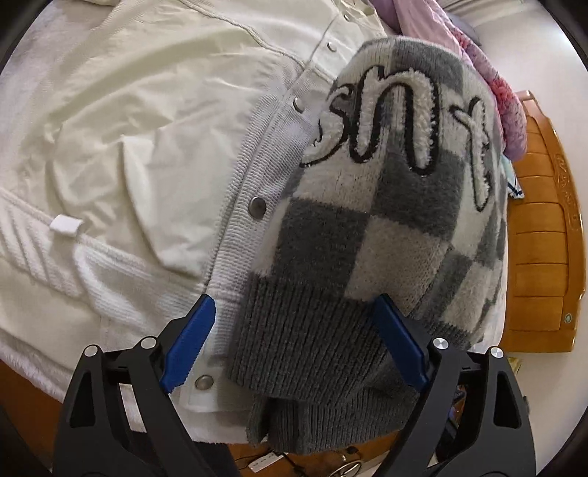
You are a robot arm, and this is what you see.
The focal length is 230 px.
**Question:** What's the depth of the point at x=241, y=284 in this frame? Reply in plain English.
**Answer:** Roughly 5.6 inches.

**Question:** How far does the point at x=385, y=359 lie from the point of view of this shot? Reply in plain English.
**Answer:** It's 4.2 inches away.

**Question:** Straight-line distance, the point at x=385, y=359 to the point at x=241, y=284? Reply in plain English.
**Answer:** Approximately 3.9 inches.

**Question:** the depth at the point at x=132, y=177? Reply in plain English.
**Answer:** Looks like 4.3 inches.

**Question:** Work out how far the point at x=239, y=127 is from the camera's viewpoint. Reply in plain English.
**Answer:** The camera is 5.6 inches from the point at x=239, y=127.

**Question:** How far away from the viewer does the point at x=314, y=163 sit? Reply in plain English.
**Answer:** The camera is 4.9 inches from the point at x=314, y=163.

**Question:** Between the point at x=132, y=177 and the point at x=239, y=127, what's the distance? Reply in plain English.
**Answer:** approx 3.2 inches

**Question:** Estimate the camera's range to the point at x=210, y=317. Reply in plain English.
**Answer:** Close to 4.2 inches.

